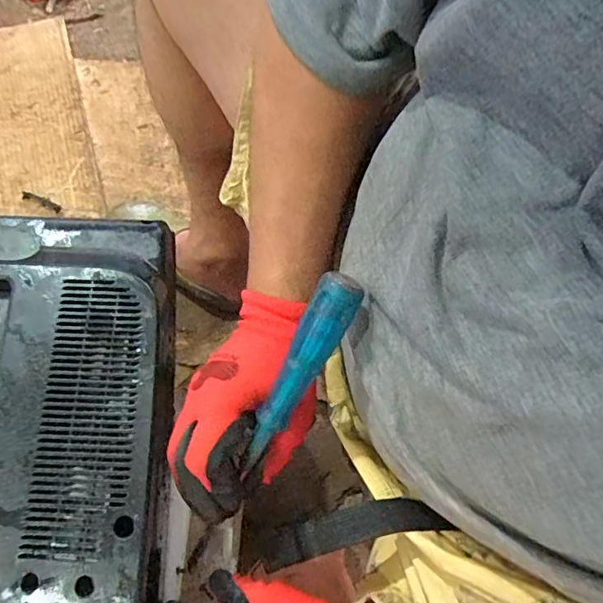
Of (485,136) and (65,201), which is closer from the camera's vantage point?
(485,136)

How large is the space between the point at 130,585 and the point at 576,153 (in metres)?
0.32

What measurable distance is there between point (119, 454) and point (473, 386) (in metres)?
0.22

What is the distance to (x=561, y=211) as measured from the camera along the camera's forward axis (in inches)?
9.67

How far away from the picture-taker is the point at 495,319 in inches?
9.57

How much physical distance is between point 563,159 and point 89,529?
0.32m

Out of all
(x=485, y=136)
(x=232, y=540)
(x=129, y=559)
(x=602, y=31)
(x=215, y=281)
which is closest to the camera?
(x=602, y=31)

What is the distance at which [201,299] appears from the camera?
0.73 metres

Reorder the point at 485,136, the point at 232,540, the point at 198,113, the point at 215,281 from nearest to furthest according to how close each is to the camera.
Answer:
the point at 485,136, the point at 232,540, the point at 198,113, the point at 215,281

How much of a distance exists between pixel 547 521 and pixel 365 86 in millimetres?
260

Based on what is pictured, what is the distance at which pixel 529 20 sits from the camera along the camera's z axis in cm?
22.3

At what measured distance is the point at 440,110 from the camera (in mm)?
283

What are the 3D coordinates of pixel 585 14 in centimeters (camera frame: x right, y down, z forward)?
(9.9, -10.1, 20.8)

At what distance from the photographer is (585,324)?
227 millimetres

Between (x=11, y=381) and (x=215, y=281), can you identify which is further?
(x=215, y=281)

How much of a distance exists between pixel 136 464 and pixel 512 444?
8.65 inches

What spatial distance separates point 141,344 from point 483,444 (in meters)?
0.23

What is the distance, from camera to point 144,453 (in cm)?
32.1

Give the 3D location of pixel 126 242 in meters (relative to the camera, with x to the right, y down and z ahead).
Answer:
(-0.140, -0.045, 0.406)

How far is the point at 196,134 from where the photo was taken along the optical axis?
52.2 cm

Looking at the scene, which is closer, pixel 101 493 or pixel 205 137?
pixel 101 493

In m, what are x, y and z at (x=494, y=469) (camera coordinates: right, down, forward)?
(0.091, 0.082, 0.255)

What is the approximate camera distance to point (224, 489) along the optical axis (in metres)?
0.32
